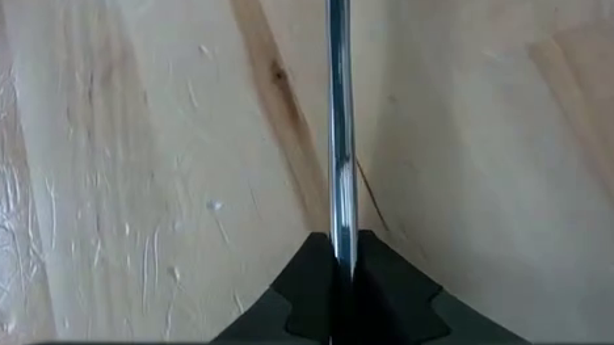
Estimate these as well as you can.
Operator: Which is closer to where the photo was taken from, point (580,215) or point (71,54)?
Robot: That's point (580,215).
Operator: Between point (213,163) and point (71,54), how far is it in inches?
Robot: My estimate is 2.2 inches.
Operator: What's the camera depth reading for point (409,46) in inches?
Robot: 4.1 inches from the camera.
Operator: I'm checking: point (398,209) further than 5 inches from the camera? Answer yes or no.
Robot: No.
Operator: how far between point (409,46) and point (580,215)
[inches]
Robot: They're about 2.2 inches apart.
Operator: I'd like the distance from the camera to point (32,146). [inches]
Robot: Maybe 4.6 inches.
